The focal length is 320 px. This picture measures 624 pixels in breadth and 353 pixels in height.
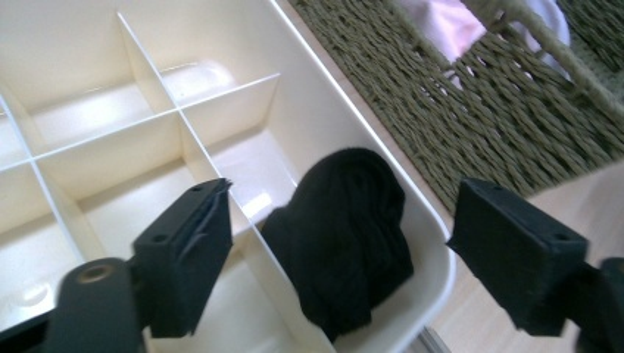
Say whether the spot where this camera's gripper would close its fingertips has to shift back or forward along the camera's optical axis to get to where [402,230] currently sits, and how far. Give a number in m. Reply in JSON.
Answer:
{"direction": "forward", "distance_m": 0.032}

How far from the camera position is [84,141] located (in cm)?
12.6

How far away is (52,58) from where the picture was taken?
15.6 cm

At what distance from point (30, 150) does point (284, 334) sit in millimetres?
139

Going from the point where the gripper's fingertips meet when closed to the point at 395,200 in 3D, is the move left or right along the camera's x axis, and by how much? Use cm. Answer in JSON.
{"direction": "right", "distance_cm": 2.6}

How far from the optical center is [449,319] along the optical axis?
202mm

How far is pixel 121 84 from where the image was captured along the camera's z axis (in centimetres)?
19.0

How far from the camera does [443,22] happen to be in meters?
0.254

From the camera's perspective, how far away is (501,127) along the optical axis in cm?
18.0

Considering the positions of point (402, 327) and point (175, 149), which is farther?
point (175, 149)

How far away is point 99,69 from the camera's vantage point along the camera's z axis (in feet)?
0.578

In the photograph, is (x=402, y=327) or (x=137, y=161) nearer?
(x=402, y=327)

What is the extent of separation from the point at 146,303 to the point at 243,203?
12.1cm

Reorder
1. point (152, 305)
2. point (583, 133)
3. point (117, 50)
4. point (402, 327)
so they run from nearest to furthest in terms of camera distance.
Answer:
1. point (152, 305)
2. point (402, 327)
3. point (583, 133)
4. point (117, 50)

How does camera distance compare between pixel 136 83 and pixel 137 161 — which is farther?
pixel 136 83

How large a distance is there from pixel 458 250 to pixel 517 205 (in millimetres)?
24

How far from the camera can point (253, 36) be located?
0.569ft

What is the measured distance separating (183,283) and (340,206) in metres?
0.073

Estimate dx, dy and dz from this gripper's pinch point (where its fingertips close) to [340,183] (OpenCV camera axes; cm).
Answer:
(0.2, -0.5, 1.6)

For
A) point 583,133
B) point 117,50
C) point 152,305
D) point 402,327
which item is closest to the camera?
point 152,305

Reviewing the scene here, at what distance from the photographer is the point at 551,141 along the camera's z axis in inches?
6.45

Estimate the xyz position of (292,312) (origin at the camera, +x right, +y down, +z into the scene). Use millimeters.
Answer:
(-10, 63, 148)

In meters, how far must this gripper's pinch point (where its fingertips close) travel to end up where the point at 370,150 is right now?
0.033

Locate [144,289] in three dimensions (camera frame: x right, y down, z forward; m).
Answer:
(-0.035, 0.023, 0.066)

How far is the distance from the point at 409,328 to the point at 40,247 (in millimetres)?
165

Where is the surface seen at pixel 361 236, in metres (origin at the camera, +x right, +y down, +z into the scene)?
(0.019, 0.023, 0.123)
